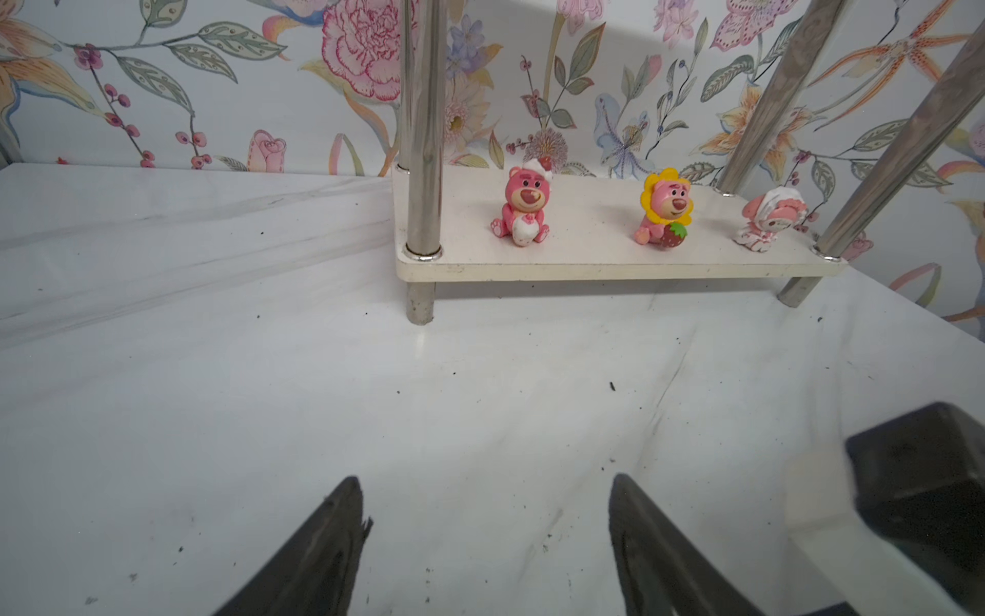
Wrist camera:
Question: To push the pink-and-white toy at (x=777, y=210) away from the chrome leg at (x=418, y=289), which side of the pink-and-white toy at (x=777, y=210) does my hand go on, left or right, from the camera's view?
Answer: left

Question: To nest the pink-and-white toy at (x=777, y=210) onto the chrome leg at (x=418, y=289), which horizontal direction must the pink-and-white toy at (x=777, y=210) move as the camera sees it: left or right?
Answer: left

